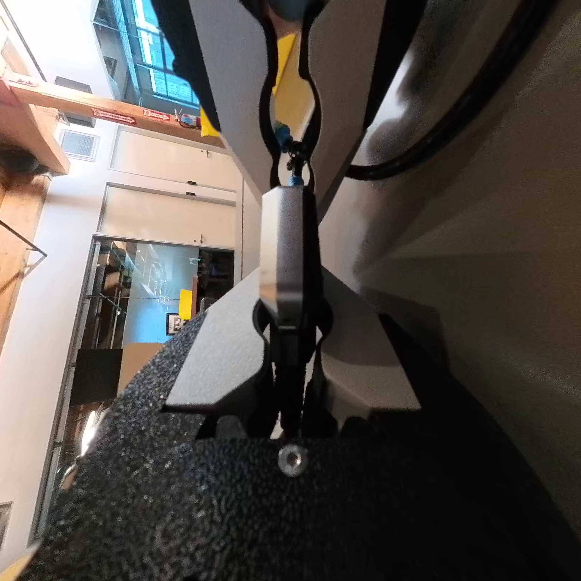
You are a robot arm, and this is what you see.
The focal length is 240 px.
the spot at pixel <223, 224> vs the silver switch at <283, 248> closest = the silver switch at <283, 248>
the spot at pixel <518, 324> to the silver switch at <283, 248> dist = 6.8 centimeters
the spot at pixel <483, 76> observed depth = 7.6 centimeters
